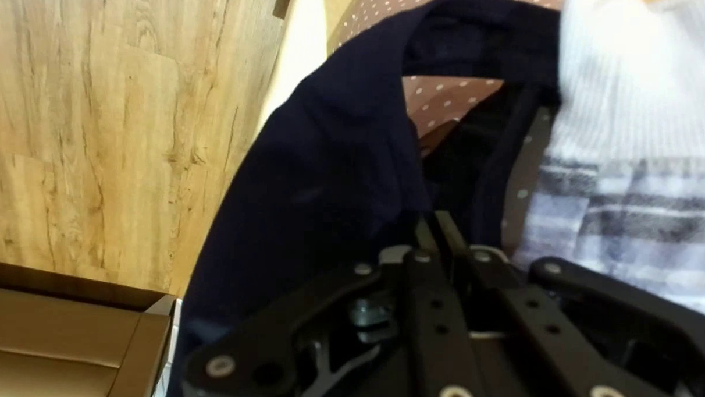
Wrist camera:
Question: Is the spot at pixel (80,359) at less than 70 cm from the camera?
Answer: No

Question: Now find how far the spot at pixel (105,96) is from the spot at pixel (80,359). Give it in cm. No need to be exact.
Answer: Straight line: 84 cm.

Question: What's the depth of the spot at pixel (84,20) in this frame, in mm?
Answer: Roughly 1027 mm from the viewpoint.

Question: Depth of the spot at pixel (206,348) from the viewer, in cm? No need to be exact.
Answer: Roughly 9 cm from the viewpoint.

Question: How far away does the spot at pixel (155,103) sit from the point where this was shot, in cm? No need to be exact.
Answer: I'd say 117 cm.

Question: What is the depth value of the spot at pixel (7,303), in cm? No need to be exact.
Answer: Maybe 141 cm.

